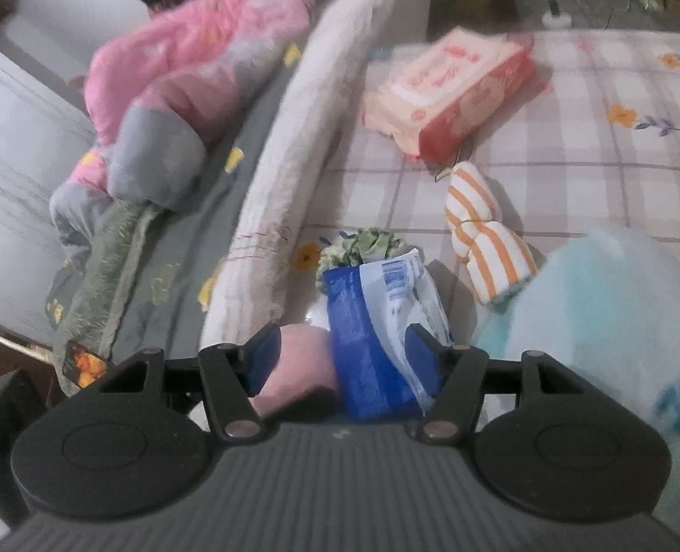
Pixel column 98, row 117 or the point @ column 300, row 369, which one's closer? Answer in JSON.
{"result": "point @ column 300, row 369"}
what is distance of the point @ column 607, row 301 to the camera
[cm] Answer in JSON.
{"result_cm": 11.6}
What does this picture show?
A black gripper is positioned over a blue and white plastic pack on a checked, flowered cloth, with other soft items and a pink pack around it.
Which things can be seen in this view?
Black gripper, blue and white pack, pink pack, orange-striped cloth item, checked cloth, bunched bedding
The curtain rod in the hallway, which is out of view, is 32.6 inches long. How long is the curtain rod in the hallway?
The curtain rod in the hallway is 32.6 inches long.
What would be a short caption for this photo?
Gripper over a cluttered checked cloth
